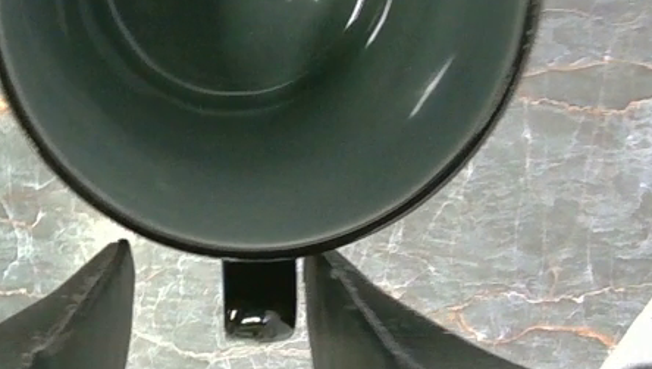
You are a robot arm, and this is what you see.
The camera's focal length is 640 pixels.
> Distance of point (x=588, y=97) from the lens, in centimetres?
22.7 cm
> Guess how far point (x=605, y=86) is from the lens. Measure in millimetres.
226 mm
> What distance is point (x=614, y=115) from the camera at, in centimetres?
23.1 cm
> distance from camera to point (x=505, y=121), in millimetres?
225 mm
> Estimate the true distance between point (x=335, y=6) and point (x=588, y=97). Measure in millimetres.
104 mm
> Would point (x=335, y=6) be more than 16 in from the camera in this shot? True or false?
false
